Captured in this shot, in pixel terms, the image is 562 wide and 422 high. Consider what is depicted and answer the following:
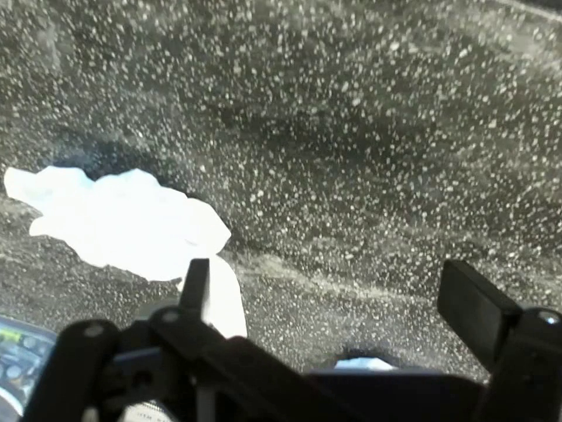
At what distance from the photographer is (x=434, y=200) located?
261 mm

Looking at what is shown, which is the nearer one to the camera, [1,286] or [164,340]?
[164,340]

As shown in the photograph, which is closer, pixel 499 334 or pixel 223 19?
pixel 499 334

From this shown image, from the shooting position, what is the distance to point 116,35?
21.8 centimetres

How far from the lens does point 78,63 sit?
231mm

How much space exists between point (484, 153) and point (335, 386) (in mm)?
187

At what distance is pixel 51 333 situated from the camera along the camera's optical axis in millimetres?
431

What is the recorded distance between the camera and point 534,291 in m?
0.298

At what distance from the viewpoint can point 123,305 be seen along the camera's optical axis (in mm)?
379

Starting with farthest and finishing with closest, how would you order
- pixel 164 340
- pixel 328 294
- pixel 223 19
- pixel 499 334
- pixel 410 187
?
pixel 328 294 → pixel 410 187 → pixel 223 19 → pixel 499 334 → pixel 164 340

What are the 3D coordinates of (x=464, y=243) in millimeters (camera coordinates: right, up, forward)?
(114, -20, 279)

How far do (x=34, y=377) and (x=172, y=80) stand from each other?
13.50 inches

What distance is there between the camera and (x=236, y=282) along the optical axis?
0.333m

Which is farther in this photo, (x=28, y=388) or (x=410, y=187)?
(x=28, y=388)

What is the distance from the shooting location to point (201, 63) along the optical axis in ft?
0.728

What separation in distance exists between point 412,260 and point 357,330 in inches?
3.49

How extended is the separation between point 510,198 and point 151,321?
0.220 m

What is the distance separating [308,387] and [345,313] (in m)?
0.265

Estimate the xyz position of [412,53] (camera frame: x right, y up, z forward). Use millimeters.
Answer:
(61, 74, 208)

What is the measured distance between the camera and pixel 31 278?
37.2 cm

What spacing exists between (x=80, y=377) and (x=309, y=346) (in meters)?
0.307

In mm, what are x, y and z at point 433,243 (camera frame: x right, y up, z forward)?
(96, -21, 282)

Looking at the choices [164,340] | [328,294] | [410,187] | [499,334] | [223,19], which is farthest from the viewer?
[328,294]
